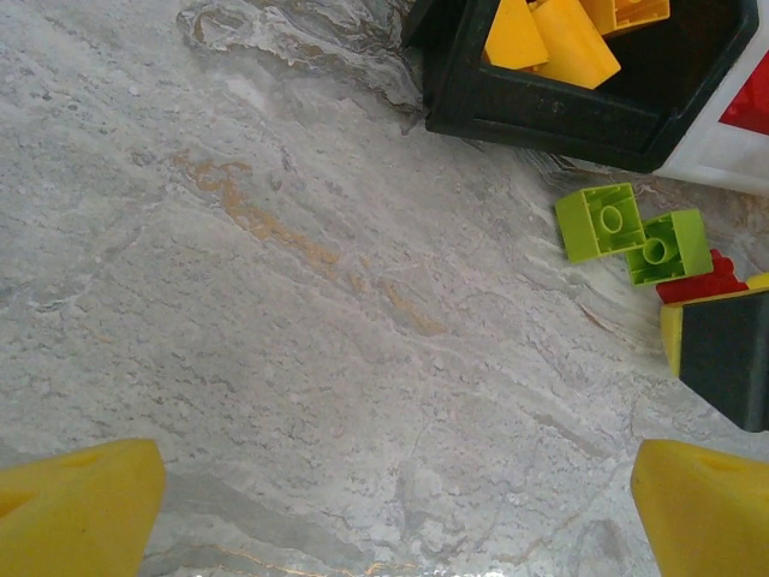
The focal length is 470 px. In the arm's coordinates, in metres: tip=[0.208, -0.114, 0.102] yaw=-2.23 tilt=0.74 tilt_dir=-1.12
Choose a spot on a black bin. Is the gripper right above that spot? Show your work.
Black bin: pixel (577, 114)
Spot straight below the gripper: (306, 429)
Offset right in the image ~ 0.100 m
Offset up in the image ~ 0.127 m
Image right, in the arm's axes = (cos(yaw), sin(yaw)) = (cos(-2.23), sin(-2.23)) = (-0.612, -0.790)
Image up, in the arm's axes = (-sin(yaw), cos(yaw)) = (0.790, -0.612)
Move = offset right * image right + offset up * image up = 0.100 * (-0.612, -0.790) + 0.127 * (0.790, -0.612) = (0.039, -0.157) m
Target = tip + move = (0.208, -0.114) + (0.039, -0.157) = (0.247, -0.271) m
Length of the move = sqrt(0.039**2 + (-0.157)**2) = 0.162 m
Lined up (within 0.02 m)? 0.162 >= 0.02, so no
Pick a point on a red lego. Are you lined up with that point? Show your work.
Red lego: pixel (703, 283)
Spot straight below the gripper: (306, 429)
Offset right in the image ~ 0.186 m
Offset up in the image ~ 0.064 m
Image right, in the arm's axes = (cos(yaw), sin(yaw)) = (cos(-2.23), sin(-2.23)) = (-0.612, -0.790)
Image up, in the arm's axes = (-sin(yaw), cos(yaw)) = (0.790, -0.612)
Move = offset right * image right + offset up * image up = 0.186 * (-0.612, -0.790) + 0.064 * (0.790, -0.612) = (-0.063, -0.186) m
Target = tip + move = (0.208, -0.114) + (-0.063, -0.186) = (0.145, -0.300) m
Length of the move = sqrt((-0.063)**2 + (-0.186)**2) = 0.196 m
Lined up (within 0.02 m)? 0.196 >= 0.02, so no
